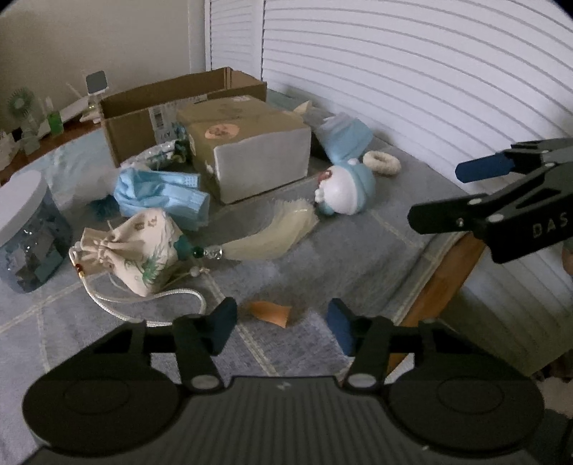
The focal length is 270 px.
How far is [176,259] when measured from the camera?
0.525ft

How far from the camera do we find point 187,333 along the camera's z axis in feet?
0.277

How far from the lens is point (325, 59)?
0.387m

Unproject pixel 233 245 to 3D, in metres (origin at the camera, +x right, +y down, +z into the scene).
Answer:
(-0.035, 0.004, 0.180)

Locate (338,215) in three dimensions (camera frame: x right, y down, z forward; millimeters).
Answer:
(46, -21, 230)

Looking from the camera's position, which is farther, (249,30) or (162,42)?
(162,42)

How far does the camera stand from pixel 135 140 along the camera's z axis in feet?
0.861

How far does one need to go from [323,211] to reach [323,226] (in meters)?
0.014

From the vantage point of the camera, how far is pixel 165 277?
162mm

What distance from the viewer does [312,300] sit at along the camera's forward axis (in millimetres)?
170

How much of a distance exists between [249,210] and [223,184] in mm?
32

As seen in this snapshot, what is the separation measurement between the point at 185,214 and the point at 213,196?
0.176 ft

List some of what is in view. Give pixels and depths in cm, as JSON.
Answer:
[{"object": "orange earplug", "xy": [269, 312], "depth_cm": 15.5}]

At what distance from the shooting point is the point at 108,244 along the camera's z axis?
16.0 cm

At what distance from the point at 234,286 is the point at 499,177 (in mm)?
325

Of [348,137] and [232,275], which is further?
[348,137]

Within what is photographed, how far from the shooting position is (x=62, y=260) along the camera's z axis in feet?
0.582

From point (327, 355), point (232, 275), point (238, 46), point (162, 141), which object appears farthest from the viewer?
point (238, 46)
